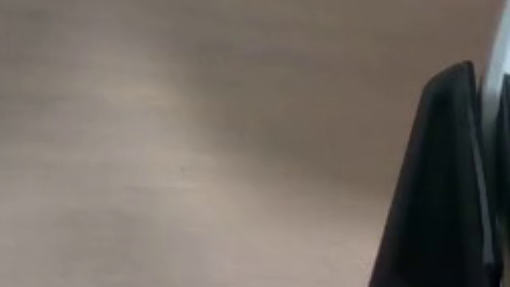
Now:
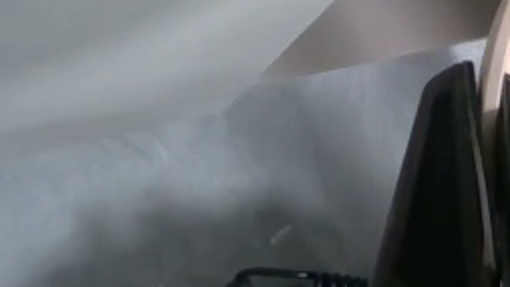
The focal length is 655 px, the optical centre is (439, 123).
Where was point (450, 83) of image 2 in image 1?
on the gripper
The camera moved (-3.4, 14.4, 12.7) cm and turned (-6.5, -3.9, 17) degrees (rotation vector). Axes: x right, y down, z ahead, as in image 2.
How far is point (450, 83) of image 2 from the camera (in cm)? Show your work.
Match in image 1: it moves with the camera, so can't triangulate
Depth ≈ 10.6 cm
